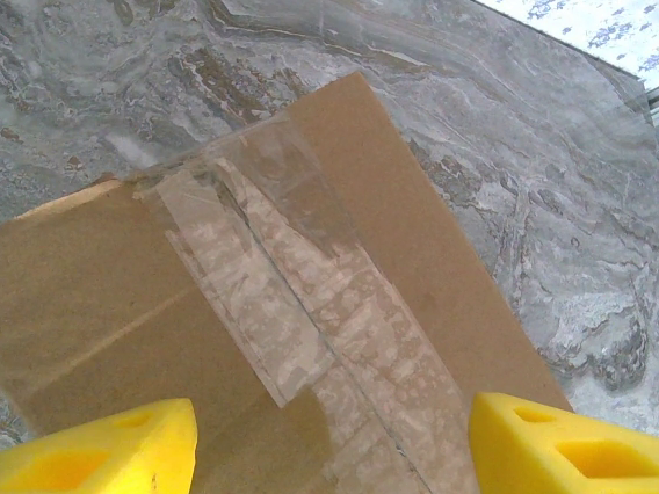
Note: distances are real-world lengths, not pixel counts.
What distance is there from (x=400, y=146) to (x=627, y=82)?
64.7 centimetres

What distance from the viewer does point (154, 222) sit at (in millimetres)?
113

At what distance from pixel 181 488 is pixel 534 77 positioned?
0.566 meters

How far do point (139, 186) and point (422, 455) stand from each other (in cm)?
10.9

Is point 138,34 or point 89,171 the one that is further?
point 138,34

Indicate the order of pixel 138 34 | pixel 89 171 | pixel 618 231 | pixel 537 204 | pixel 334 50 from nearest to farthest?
pixel 89 171
pixel 138 34
pixel 334 50
pixel 537 204
pixel 618 231

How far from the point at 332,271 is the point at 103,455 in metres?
0.078

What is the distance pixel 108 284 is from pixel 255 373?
0.138 feet

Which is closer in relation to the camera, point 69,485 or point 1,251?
point 69,485

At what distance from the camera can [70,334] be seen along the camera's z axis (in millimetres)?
100

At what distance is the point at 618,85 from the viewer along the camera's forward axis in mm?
621

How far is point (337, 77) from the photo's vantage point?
14.84 inches

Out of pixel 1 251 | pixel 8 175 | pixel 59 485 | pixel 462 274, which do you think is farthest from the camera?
pixel 8 175

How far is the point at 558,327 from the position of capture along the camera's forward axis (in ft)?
1.430

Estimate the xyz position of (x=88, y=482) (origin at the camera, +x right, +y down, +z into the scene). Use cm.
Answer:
(-3.2, 3.2, 6.0)

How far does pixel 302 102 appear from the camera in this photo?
14.2 cm

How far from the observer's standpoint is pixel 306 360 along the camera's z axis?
12.3cm

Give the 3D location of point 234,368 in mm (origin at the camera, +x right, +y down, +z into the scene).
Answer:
(-24, 31, 114)

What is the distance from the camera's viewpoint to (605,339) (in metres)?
0.467

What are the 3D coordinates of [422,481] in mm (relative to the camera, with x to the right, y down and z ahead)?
(27, 68, 131)

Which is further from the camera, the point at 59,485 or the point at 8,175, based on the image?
the point at 8,175

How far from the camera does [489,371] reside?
0.498 feet

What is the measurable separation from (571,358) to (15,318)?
460 mm
